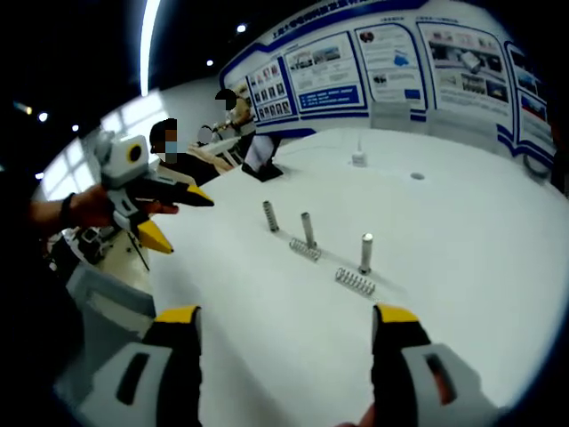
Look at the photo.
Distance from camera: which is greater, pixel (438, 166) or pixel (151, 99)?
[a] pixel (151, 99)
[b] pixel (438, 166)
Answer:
a
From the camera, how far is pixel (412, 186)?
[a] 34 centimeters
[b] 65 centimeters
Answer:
a
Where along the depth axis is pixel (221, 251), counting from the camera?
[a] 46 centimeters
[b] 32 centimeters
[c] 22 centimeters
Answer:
b
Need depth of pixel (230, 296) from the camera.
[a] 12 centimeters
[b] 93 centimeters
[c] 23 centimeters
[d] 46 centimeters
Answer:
c
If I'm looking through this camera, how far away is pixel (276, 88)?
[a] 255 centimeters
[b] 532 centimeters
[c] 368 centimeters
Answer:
a
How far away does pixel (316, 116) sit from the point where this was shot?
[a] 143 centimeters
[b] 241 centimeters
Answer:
b
